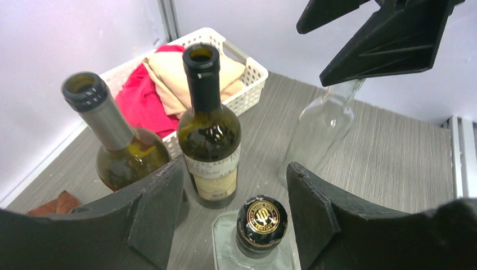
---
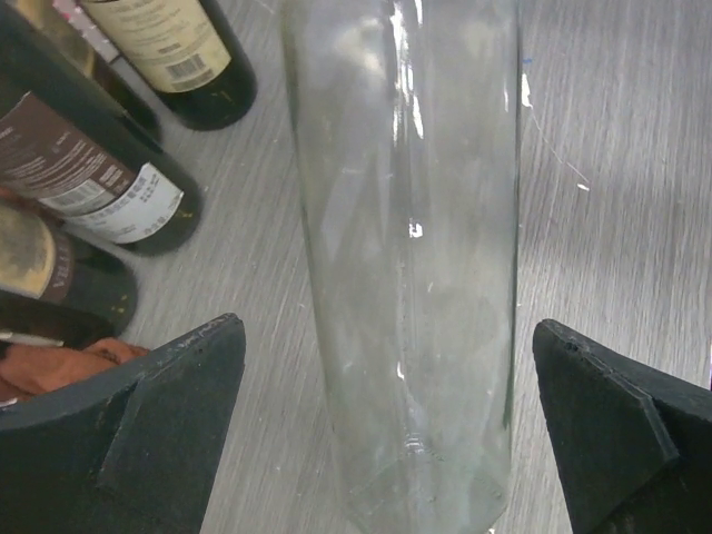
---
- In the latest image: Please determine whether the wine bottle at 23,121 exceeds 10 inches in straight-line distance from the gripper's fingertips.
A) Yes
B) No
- B)
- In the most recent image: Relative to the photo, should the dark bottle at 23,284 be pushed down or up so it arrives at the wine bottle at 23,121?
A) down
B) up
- B)
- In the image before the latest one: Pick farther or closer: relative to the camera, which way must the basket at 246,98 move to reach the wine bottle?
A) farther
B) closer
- B)
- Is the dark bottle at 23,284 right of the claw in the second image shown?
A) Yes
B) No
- B)
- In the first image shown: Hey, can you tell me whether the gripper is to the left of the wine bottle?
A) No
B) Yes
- A)
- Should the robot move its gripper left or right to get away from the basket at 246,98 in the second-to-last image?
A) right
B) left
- B)
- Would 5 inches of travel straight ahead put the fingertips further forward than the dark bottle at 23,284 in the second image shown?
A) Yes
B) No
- A)
